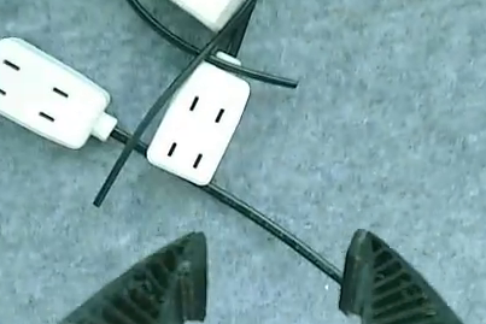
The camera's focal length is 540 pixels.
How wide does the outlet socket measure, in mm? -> Around 30 millimeters across.
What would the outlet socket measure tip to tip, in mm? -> Roughly 50 millimeters.
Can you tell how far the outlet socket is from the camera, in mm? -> 237 millimeters, roughly.
